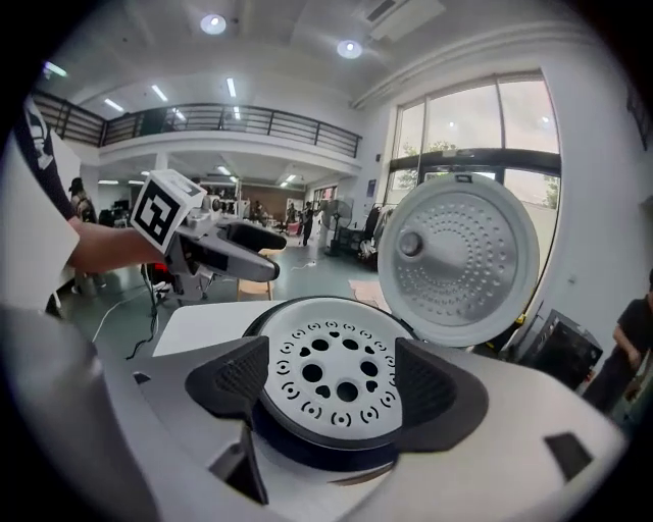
Input: Guess how far pixel x=384, y=173 is from the lens.
Output: Around 3.63 meters
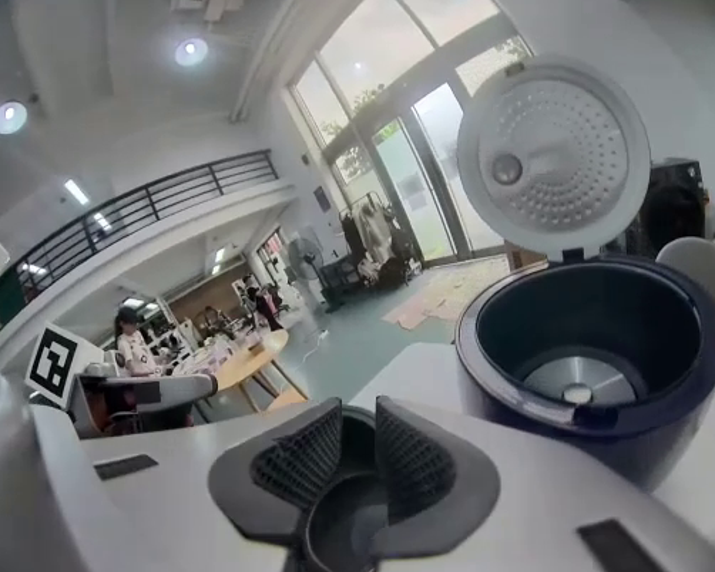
Input: Guess how far pixel x=396, y=327 is from the lens.
Output: Around 2.38 meters
